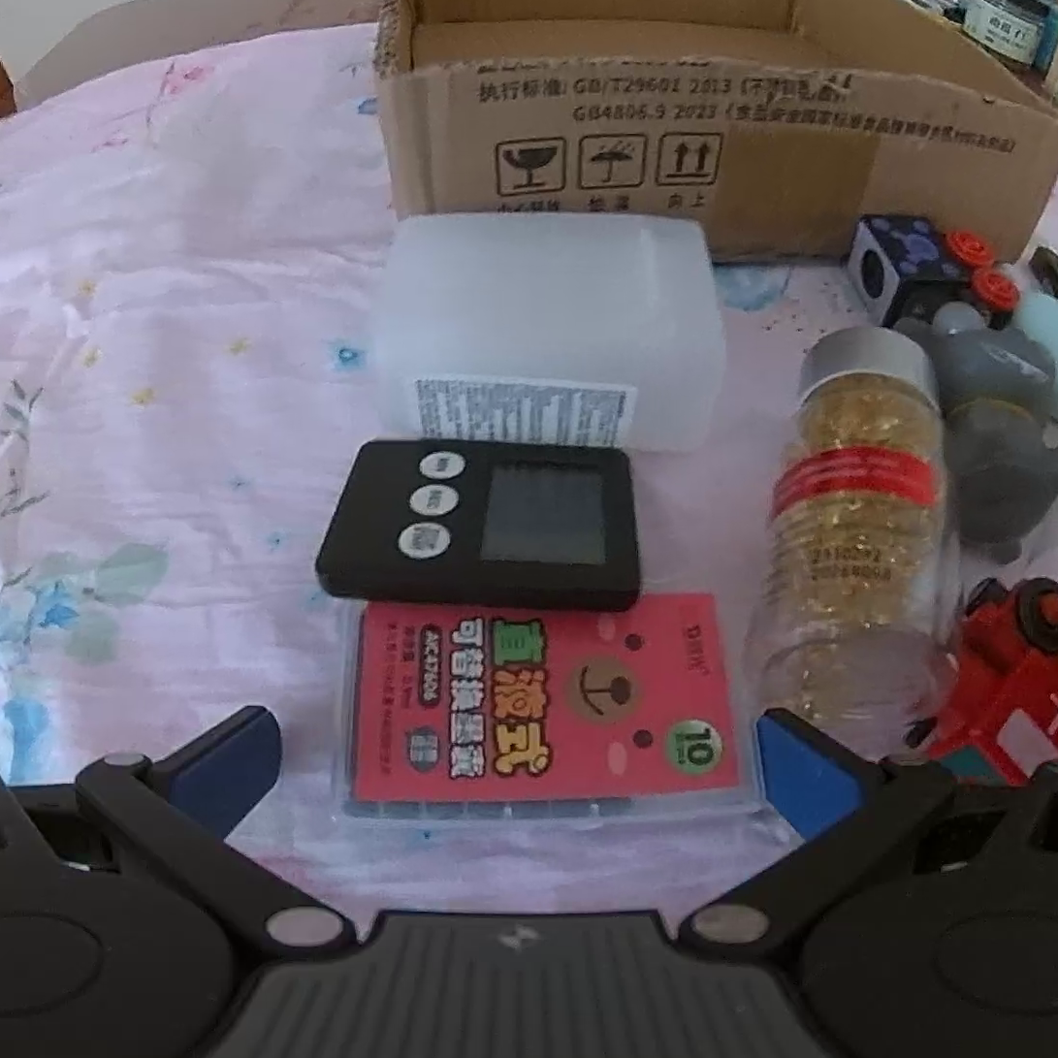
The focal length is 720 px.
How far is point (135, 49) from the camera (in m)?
0.393
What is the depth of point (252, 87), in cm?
31.3
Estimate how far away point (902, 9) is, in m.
0.247
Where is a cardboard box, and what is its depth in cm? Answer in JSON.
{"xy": [749, 90], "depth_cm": 17.0}
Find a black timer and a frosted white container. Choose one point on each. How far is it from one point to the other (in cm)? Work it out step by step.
Black timer: pixel (431, 524), depth ~ 15.9 cm
Frosted white container: pixel (571, 331), depth ~ 15.9 cm
Offset in the image plane ~ 5.4 cm
Depth offset = 15.9 - 15.9 = 0.0 cm
Total distance = sqrt(offset in the image plane**2 + depth offset**2) = sqrt(5.4**2 + 0.0**2) = 5.4 cm
